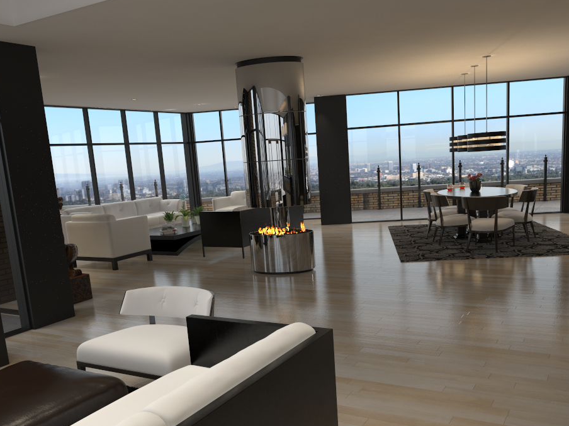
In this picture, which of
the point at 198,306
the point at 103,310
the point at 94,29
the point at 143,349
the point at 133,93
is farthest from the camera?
the point at 133,93

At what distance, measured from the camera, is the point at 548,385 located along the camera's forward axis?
3.37 metres

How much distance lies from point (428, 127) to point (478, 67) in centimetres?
269

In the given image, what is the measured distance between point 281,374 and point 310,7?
3.66 m

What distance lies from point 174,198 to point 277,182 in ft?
21.8

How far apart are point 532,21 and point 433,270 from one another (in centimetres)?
296

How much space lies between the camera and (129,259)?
30.8 feet

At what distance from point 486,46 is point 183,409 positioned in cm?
688

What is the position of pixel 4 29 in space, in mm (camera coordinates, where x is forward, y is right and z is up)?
(4916, -2370, 1545)

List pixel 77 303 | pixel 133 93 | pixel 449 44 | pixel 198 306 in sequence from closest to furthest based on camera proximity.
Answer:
pixel 198 306 < pixel 77 303 < pixel 449 44 < pixel 133 93

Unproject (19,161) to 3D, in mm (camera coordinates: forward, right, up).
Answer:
(5432, -2530, 489)

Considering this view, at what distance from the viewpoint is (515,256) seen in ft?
24.2

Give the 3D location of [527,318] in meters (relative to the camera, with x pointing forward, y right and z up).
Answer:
(4.74, 2.11, -0.92)

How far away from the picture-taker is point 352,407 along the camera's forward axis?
3.26 meters

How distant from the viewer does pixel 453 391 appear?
339 cm

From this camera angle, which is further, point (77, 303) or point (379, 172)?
point (379, 172)

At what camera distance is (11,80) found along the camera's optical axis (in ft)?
17.7

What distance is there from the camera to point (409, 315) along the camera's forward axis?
5080 millimetres

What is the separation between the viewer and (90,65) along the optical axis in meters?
6.79

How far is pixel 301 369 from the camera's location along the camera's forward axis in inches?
86.0

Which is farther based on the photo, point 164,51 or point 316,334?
point 164,51

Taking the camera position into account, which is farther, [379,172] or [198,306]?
[379,172]

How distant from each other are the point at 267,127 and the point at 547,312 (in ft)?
12.9
